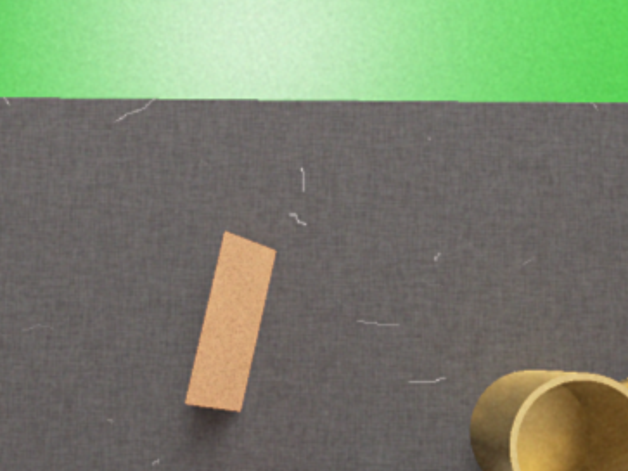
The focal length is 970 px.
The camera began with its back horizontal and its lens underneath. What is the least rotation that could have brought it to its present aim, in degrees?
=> 8 degrees
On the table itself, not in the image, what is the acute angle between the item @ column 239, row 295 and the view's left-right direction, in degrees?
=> 78 degrees
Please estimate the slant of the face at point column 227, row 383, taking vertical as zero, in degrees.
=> 36 degrees
